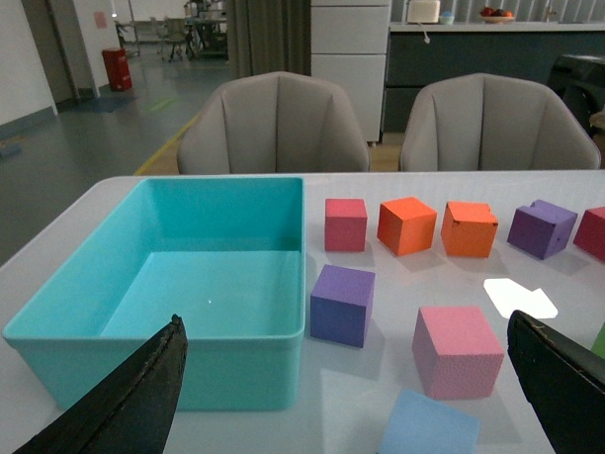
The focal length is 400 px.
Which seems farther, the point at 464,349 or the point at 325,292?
the point at 325,292

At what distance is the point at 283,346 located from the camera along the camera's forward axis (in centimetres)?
29.7

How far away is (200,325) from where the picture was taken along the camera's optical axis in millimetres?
451

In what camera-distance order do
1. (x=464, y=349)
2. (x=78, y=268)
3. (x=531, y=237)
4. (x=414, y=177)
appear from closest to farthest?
(x=464, y=349), (x=78, y=268), (x=531, y=237), (x=414, y=177)

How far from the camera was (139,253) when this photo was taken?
539 millimetres

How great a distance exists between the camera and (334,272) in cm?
43.3

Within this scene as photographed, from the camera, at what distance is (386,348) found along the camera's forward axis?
42.2cm

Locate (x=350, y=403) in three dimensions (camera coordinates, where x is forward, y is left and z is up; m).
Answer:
(0.363, -0.045, -0.164)

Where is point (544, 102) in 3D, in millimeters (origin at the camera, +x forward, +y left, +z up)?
(994, -610, 314)

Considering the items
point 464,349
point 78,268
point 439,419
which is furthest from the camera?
point 78,268

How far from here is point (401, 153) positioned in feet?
3.136

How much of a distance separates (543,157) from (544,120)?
0.096 m

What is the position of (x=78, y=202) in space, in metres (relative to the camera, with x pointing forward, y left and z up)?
(0.741, 0.424, 0.047)

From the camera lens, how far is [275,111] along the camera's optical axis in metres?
1.004

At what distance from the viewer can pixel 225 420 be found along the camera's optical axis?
34.8cm

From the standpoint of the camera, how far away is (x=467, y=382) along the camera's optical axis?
1.157 feet

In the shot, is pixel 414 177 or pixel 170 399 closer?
pixel 170 399

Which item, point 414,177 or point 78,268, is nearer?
point 78,268

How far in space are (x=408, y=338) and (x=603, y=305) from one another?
0.259 metres

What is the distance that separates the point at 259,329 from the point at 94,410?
0.385 m

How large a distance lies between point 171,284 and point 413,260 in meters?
0.337

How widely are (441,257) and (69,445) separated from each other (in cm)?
56.3

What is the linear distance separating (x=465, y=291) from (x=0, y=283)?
2.023ft
